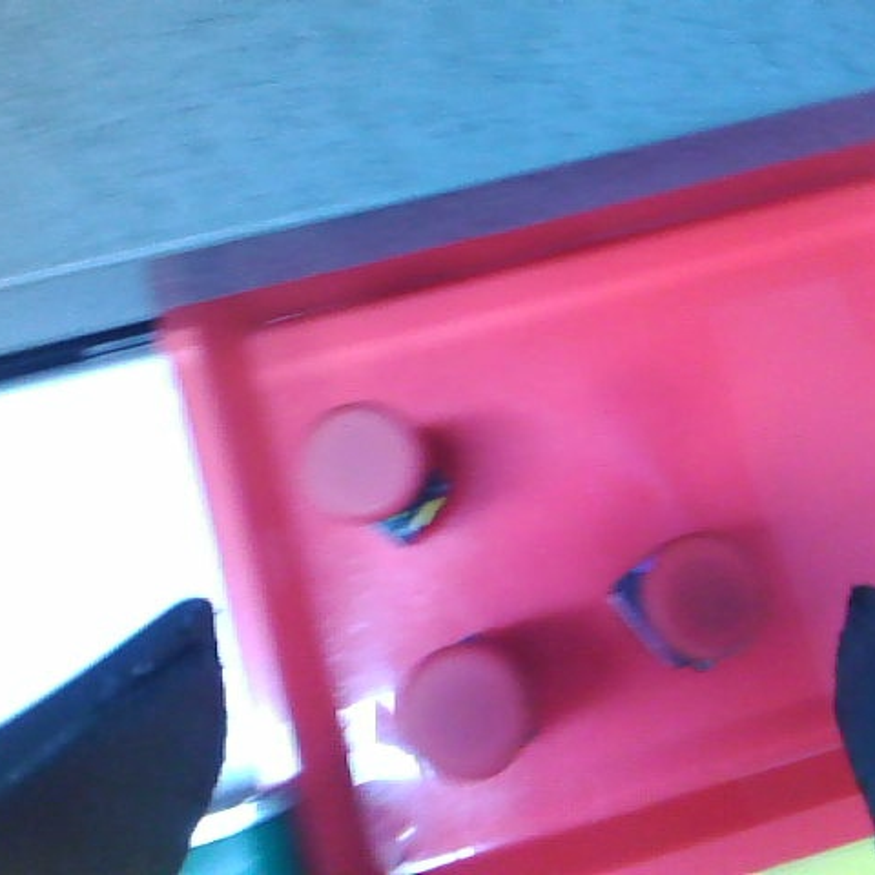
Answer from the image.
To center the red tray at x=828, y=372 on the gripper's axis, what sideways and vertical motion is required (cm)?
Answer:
Right 11.7 centimeters; down 4.0 centimeters
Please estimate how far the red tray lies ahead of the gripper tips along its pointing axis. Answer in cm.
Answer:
25.0 centimeters
